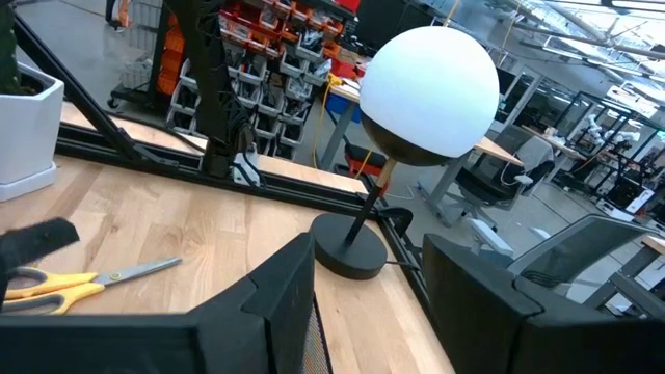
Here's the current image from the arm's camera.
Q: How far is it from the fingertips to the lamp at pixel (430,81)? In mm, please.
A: 375 millimetres in a straight line.
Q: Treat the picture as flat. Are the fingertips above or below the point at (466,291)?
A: The fingertips appear above the point at (466,291) in the picture.
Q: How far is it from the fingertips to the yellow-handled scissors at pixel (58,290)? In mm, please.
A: 397 millimetres in a straight line.
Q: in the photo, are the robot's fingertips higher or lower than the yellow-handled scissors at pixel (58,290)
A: The robot's fingertips are higher in the photo.
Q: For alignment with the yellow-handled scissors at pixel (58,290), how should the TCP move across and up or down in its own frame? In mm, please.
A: It's 303 millimetres to the left and 168 millimetres down.
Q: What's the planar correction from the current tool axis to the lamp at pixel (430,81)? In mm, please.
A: The in-plane displacement from the gripper axis to the lamp at pixel (430,81) amounts to 113 millimetres to the right and 34 millimetres up.
